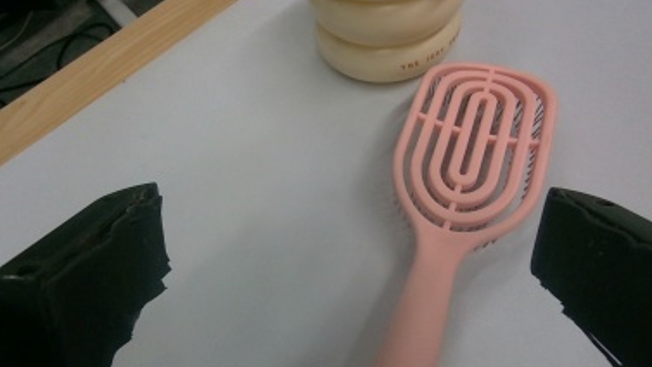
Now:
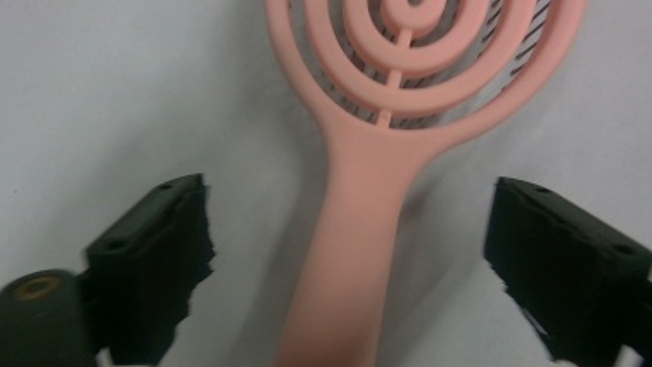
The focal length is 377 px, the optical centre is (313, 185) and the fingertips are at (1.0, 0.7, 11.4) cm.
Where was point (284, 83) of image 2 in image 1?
[393, 208]
